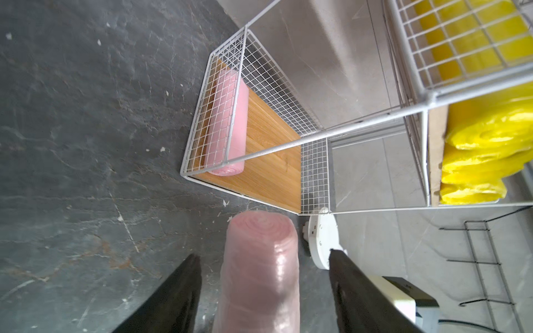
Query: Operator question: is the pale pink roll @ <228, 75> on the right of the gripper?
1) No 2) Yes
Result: 1
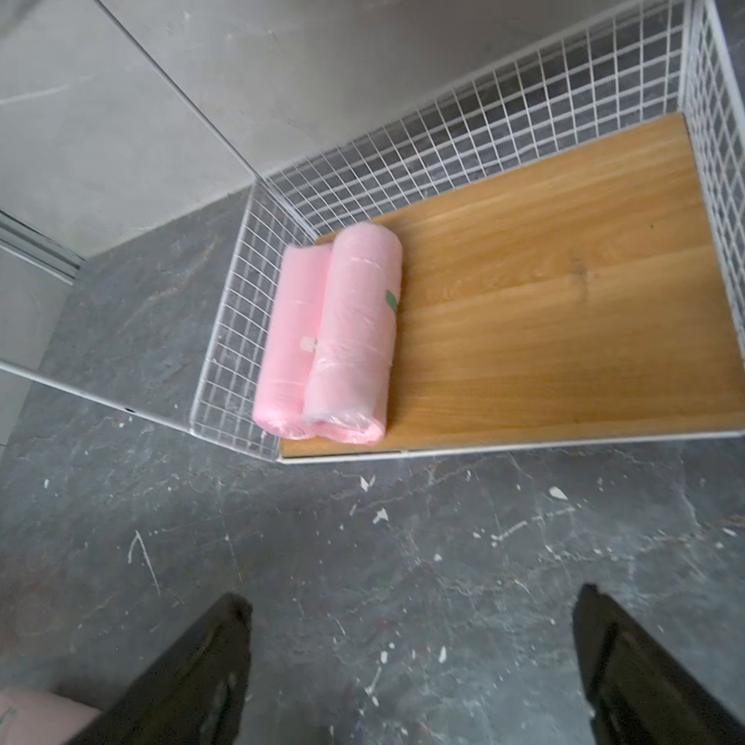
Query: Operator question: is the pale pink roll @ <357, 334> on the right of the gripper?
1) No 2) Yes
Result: 1
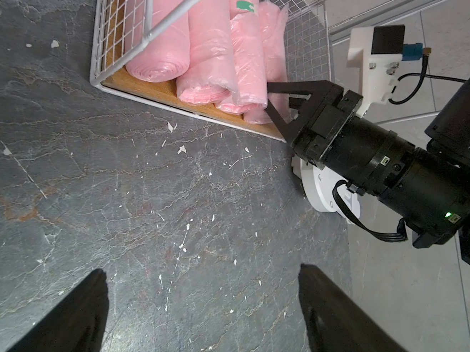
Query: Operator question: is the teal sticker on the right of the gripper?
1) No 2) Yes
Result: 2
